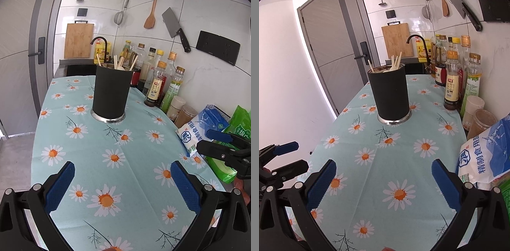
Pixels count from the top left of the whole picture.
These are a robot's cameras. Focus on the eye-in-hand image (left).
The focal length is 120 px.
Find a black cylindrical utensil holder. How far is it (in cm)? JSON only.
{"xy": [111, 92], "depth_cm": 31.1}
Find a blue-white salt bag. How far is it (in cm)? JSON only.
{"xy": [202, 127], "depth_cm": 32.0}
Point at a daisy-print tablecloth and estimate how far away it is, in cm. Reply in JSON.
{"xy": [103, 146], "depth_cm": 29.2}
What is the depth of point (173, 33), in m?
0.378
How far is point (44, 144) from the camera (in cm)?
25.2
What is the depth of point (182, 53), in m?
0.386
